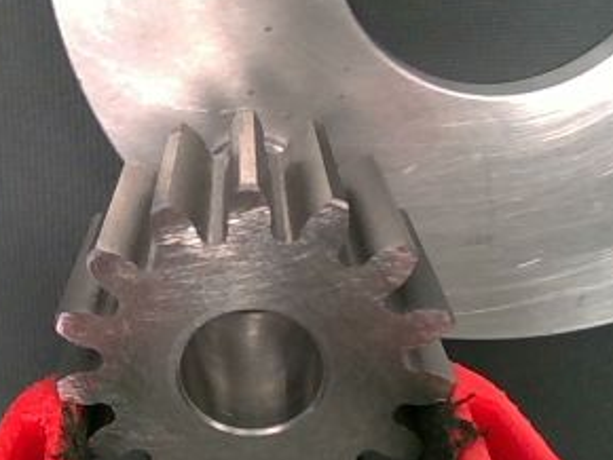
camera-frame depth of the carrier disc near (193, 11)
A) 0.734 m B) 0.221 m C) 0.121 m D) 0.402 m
C) 0.121 m

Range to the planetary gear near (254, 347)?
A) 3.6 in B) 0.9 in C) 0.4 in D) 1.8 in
A) 3.6 in

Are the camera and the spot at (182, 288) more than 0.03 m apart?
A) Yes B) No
A) Yes

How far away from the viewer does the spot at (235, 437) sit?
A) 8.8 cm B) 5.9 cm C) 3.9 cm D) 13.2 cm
A) 8.8 cm

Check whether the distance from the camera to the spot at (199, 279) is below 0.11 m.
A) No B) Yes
B) Yes

